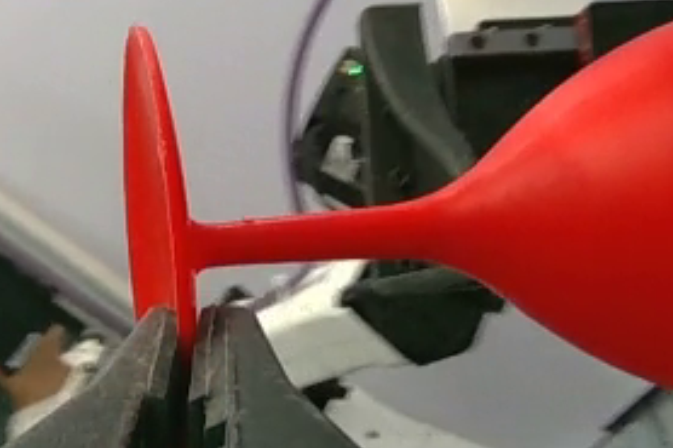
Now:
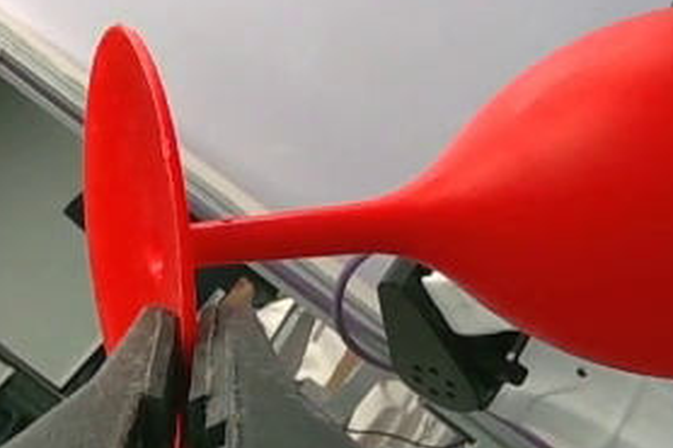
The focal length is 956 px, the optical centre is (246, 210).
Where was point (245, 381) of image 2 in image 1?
on the gripper
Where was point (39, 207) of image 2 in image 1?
out of view
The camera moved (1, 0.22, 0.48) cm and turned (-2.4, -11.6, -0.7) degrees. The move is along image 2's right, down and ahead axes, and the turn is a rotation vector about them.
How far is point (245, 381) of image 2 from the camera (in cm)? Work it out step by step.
Same point in image 1: it moves with the camera, so can't triangulate
Depth ~ 10.5 cm
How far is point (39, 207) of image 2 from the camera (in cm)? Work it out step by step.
Same point in image 1: out of view, so can't triangulate
Depth ~ 440.8 cm
